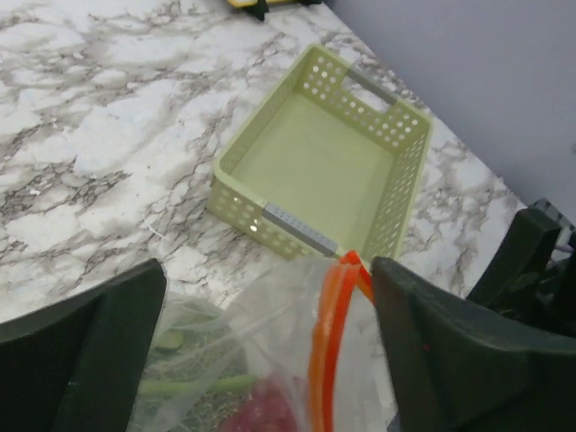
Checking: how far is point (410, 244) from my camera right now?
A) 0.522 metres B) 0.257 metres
A
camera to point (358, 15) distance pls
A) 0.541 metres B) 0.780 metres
B
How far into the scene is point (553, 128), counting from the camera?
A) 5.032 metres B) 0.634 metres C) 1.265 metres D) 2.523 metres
B
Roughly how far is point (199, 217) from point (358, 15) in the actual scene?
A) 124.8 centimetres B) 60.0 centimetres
B
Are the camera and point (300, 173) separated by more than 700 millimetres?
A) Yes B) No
B
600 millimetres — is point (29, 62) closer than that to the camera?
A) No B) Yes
B
